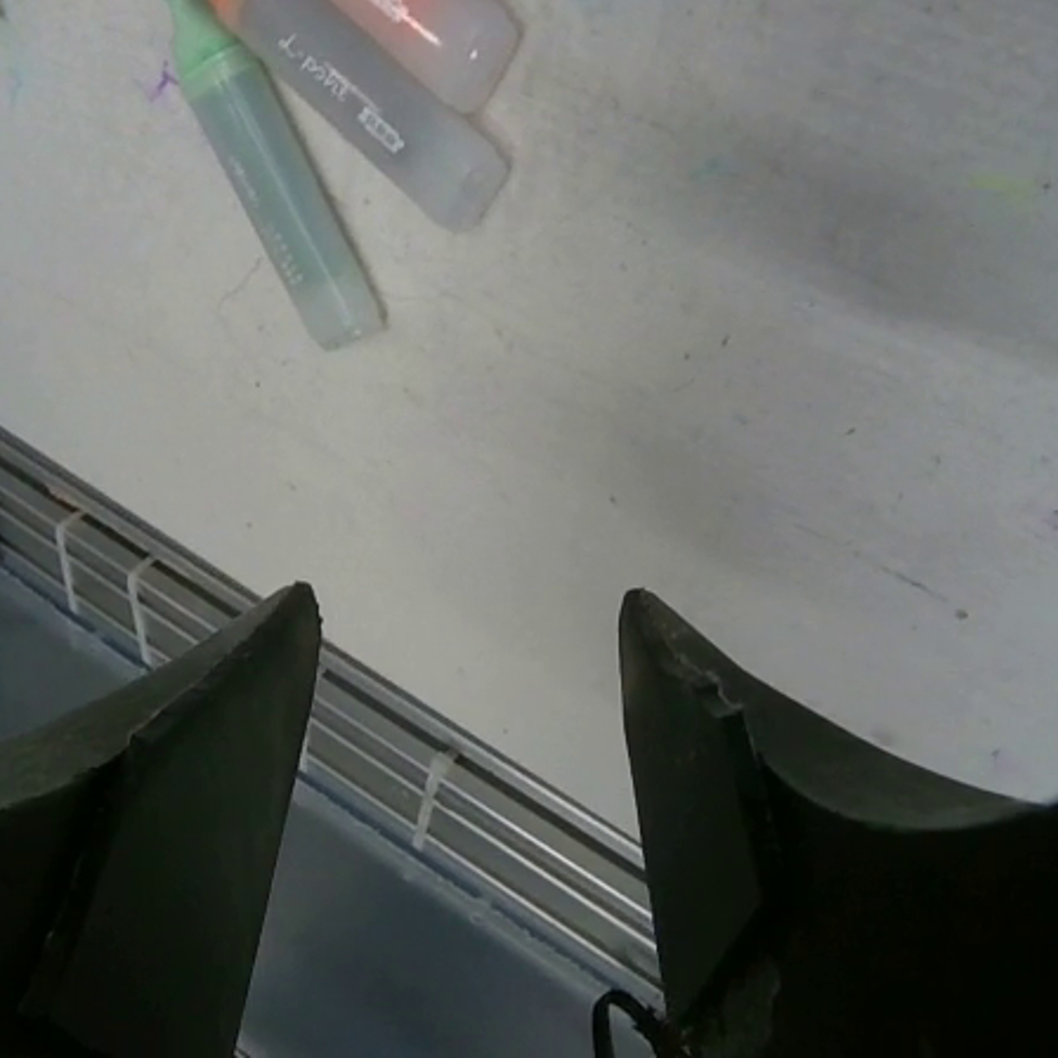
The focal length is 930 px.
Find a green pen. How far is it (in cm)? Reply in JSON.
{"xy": [225, 83], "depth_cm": 23.1}
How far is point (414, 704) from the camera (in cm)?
35.9
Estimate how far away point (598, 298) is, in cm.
22.3
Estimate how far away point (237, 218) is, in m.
0.270
